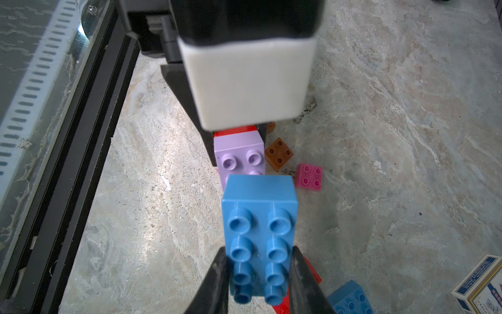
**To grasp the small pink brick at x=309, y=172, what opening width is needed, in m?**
About 0.04 m.

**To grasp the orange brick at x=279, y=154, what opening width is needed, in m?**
About 0.03 m.

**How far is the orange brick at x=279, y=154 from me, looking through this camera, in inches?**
The orange brick at x=279, y=154 sits about 10 in away.

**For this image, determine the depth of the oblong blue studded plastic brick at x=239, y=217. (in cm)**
It's about 8 cm away.

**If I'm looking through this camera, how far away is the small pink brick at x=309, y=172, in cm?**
I'd estimate 24 cm.

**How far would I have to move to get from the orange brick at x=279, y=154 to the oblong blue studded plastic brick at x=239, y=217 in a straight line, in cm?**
roughly 18 cm

